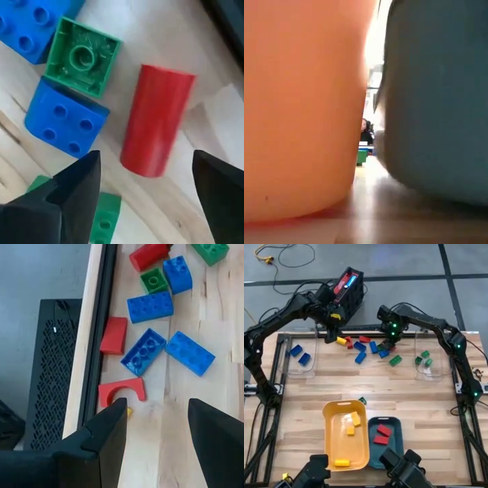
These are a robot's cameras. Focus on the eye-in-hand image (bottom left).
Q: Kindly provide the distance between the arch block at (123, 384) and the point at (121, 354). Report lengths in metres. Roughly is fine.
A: 0.05 metres
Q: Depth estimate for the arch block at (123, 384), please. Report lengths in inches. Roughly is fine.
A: 12 inches
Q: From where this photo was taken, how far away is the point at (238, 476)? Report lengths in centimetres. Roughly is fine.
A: 6 centimetres
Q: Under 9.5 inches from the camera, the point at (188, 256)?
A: No
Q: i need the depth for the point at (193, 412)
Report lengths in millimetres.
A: 93 millimetres
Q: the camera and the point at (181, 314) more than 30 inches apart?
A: No
